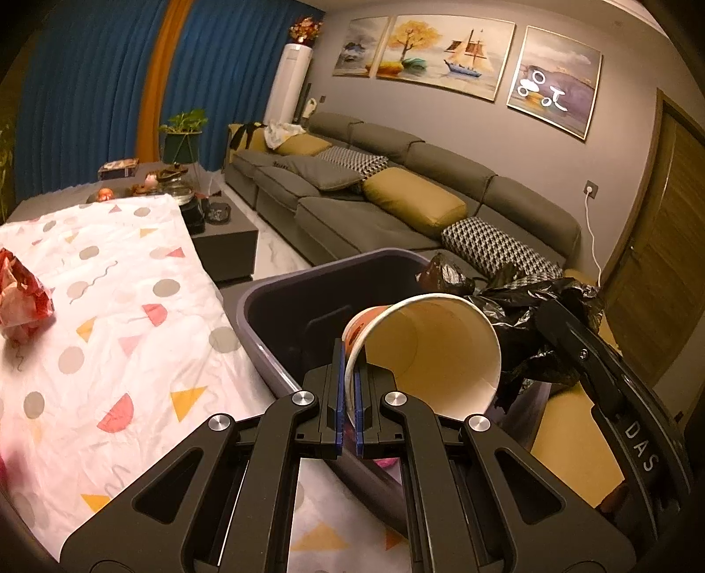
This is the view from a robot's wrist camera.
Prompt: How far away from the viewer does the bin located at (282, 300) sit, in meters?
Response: The depth of the bin located at (282, 300) is 0.227 meters.

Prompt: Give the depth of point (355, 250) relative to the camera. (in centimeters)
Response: The camera is separated from point (355, 250) by 117.2 centimeters.

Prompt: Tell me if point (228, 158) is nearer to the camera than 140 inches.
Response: Yes.

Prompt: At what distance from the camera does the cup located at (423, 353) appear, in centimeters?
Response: Relative to the camera, the cup located at (423, 353) sits at a depth of 14.3 centimeters.

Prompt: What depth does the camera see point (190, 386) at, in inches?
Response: In camera coordinates, point (190, 386) has a depth of 6.5 inches.

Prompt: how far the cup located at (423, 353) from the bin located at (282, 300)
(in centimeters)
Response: A string stretched from the cup located at (423, 353) to the bin located at (282, 300) would measure 13.2 centimeters.

